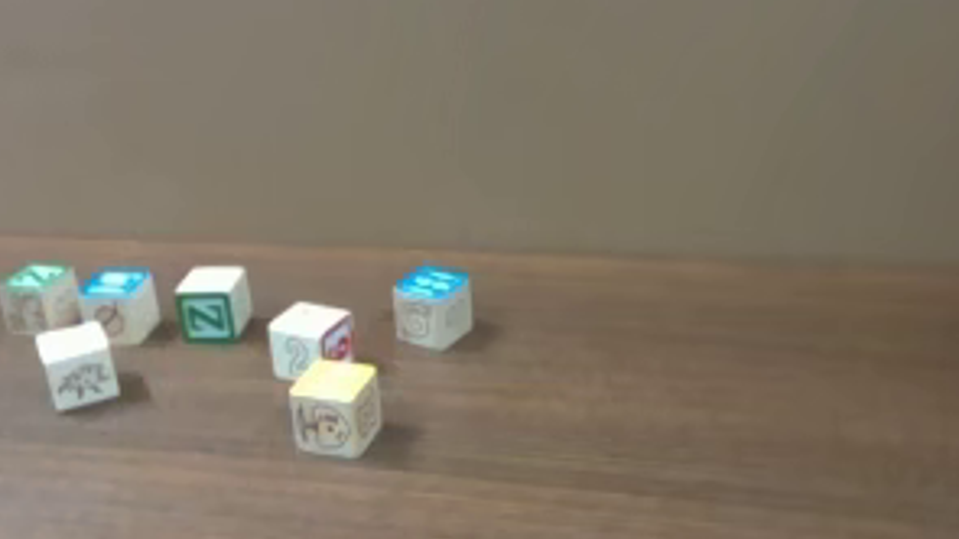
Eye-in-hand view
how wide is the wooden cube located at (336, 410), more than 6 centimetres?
no
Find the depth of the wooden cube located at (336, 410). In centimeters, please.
roughly 45.1 centimetres
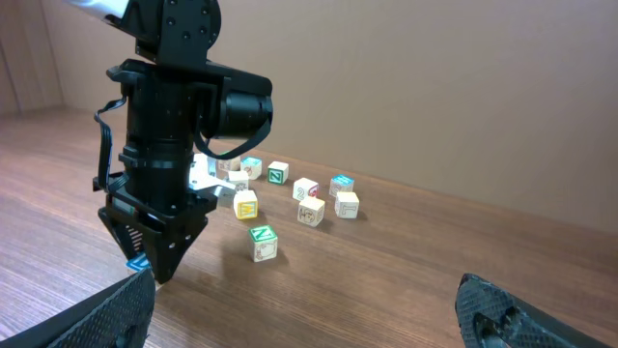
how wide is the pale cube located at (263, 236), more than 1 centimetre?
yes
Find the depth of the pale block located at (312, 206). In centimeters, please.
roughly 45.4 centimetres
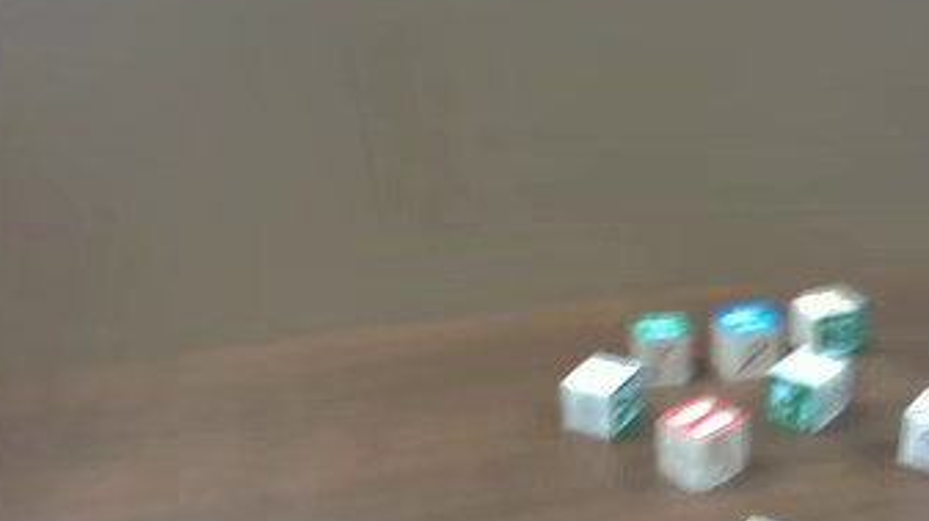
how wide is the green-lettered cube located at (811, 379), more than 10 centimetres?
no
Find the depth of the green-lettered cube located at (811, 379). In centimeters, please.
roughly 45.2 centimetres
